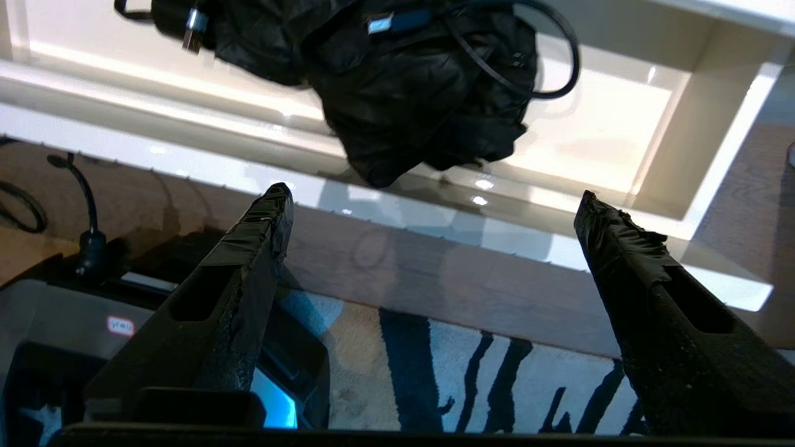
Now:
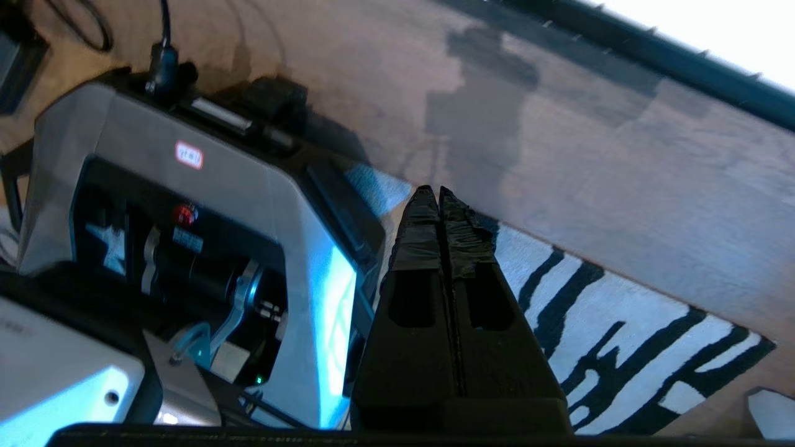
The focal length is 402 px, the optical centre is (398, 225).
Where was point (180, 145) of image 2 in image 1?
[111, 318]
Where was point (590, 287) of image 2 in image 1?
[525, 361]
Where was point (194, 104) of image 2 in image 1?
[123, 277]
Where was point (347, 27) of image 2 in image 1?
hidden
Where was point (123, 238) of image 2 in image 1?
[59, 414]
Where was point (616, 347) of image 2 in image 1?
[566, 413]
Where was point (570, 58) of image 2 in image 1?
hidden
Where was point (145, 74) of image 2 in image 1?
[75, 258]
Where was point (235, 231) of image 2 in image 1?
hidden
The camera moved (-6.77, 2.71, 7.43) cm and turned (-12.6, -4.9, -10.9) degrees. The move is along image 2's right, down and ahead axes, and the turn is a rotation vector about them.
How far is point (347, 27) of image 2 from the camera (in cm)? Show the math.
Same point in image 1: hidden, so can't triangulate
Depth by eye ≈ 57.3 cm
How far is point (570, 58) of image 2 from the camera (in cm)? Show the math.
Same point in image 1: hidden, so can't triangulate
Depth by eye ≈ 52.1 cm
